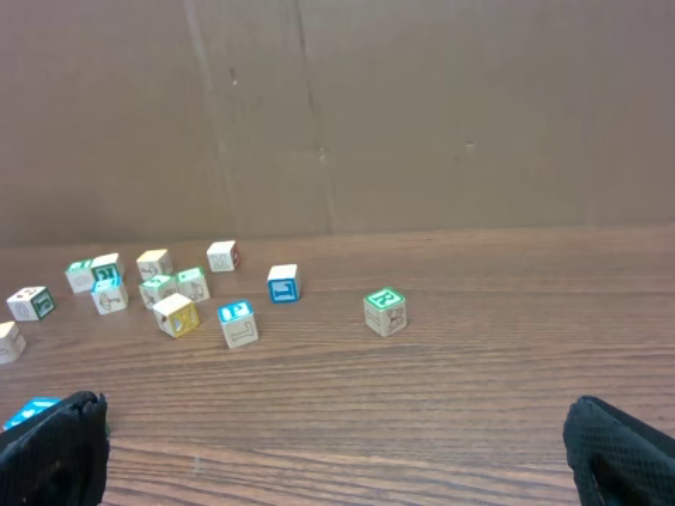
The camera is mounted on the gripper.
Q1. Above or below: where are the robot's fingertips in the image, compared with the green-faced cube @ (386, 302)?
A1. below

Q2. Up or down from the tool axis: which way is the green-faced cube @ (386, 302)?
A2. down

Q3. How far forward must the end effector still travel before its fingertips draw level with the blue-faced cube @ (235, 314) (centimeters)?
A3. 29.7

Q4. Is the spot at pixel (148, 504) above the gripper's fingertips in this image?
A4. no

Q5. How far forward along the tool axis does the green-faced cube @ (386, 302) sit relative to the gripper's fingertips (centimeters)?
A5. 28.8

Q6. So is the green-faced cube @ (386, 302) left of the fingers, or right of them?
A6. right

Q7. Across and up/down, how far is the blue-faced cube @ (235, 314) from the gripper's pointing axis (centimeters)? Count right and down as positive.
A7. [-11.0, 16.3]

